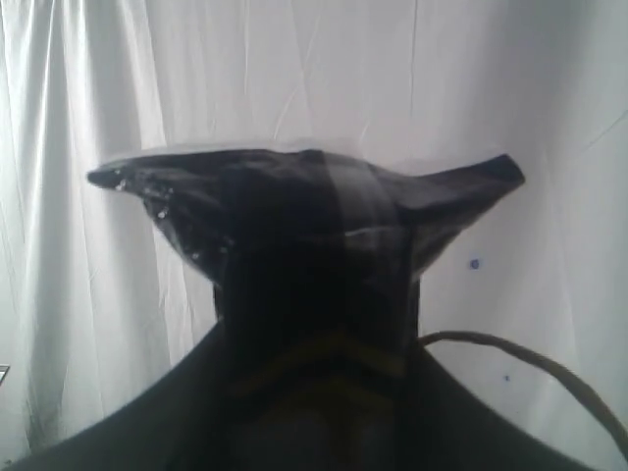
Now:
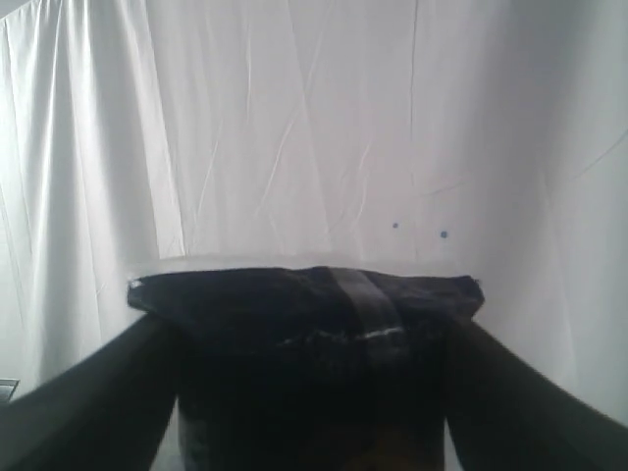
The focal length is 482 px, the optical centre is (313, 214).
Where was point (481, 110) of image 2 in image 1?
[481, 89]
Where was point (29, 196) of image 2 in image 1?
[23, 181]
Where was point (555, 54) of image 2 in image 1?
[557, 31]
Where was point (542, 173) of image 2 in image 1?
[542, 152]
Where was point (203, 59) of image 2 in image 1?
[199, 40]
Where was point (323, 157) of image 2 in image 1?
[320, 138]
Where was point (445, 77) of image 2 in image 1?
[445, 55]
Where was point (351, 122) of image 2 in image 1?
[349, 102]
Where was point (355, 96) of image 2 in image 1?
[353, 76]
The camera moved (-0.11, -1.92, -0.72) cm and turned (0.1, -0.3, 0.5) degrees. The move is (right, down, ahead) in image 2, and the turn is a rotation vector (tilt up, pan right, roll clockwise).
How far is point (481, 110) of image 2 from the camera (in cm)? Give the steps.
In image 1: (481, 89)
Lens distortion: small
Without the rotation = (481, 89) rotated by (-0.1, 0.3, -0.5) degrees = (483, 88)
Shift in y = 88 − 110 = -22 px
Pixels from centre = 88 − 214 = -126 px
Depth = (focal length × move down − pixels from centre × move ahead) / shift = (482 × (-1.92) − (-126) × (-0.72)) / (-22) = (-925.44 − 90.72) / (-22) = -1016.16 / (-22) = 46.2 cm
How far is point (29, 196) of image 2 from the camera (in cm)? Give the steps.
In image 1: (23, 181)
Lens distortion: small
Without the rotation = (23, 181) rotated by (-0.1, 0.3, -0.5) degrees = (26, 184)
Shift in y = 184 − 196 = -12 px
Pixels from centre = 184 − 214 = -30 px
Depth = (focal length × move down − pixels from centre × move ahead) / shift = (482 × (-1.92) − (-30) × (-0.72)) / (-12) = (-925.44 − 21.6) / (-12) = -947.04 / (-12) = 78.9 cm
